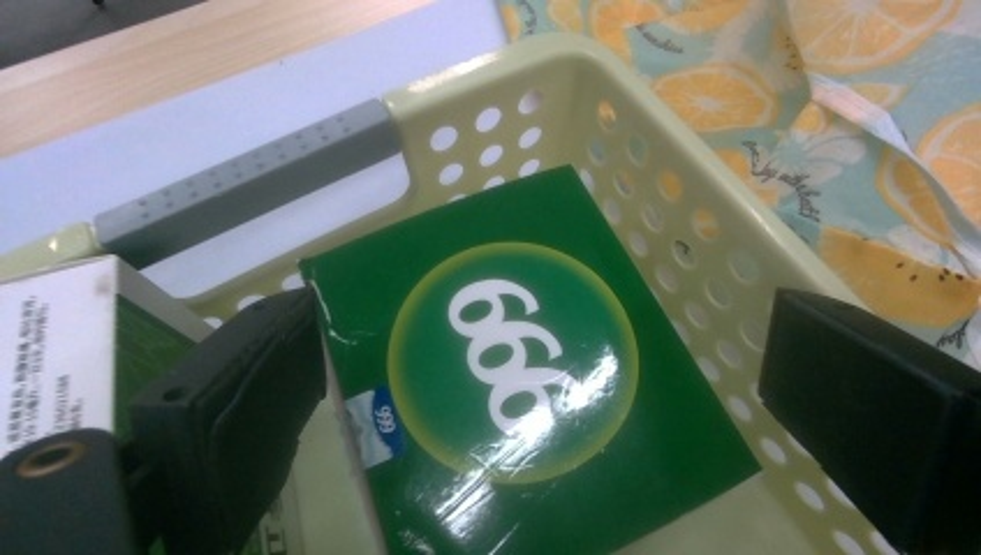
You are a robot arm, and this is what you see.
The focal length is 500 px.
- What's the actual width across the grey handle at 255,188?
- Looks like 1.5 cm.
- What is the true 3D distance from the cream perforated basket at 579,70 to the fruit-print bag at 880,151?
- It's about 9.6 cm.
- Sanity check: how long is the grey handle at 255,188 really?
- It measures roughly 7.8 cm.
